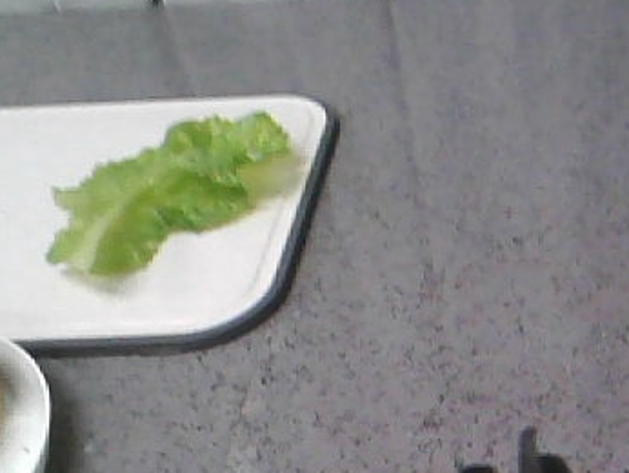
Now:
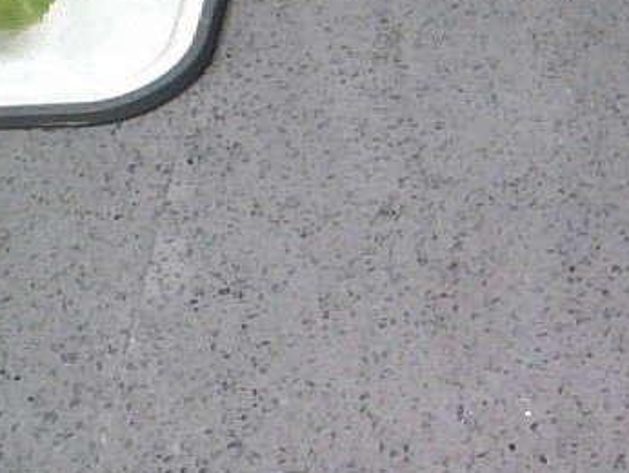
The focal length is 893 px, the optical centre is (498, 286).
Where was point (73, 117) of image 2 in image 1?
[167, 345]
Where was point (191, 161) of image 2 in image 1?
[264, 381]
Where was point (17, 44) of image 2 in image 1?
[125, 286]
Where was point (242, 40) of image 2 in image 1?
[311, 283]
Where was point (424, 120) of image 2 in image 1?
[462, 348]
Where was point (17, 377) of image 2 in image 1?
out of view
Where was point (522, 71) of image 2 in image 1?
[545, 308]
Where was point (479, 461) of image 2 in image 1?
out of view
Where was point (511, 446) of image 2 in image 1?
out of view
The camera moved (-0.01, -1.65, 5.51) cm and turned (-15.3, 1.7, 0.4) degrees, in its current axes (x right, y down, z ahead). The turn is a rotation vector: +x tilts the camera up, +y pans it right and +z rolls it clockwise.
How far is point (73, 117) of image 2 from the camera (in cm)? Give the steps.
Match in image 1: (167, 345)
Lens distortion: small
Corrected for the turn = (167, 345) rotated by (15.3, -1.7, -0.4) degrees = (130, 106)
Disparity in x = 130 - 73 = 57 px
Pixels from centre = 130 - 498 = -368 px
Depth = (focal length * move right - pixels from centre * move ahead) / disparity = (893 * (-0.01) - (-368) * 5.51) / 57 = (-8.93 - (-2027.68)) / 57 = 2018.75 / 57 = 35.4 cm
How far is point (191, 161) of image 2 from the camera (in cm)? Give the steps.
Match in image 1: (264, 381)
Lens distortion: small
Corrected for the turn = (264, 381) rotated by (15.3, -1.7, -0.4) degrees = (233, 142)
Disparity in x = 233 - 191 = 42 px
Pixels from centre = 233 - 498 = -265 px
Depth = (focal length * move right - pixels from centre * move ahead) / disparity = (893 * (-0.01) - (-265) * 5.51) / 42 = (-8.93 - (-1460.15)) / 42 = 1451.22 / 42 = 34.6 cm
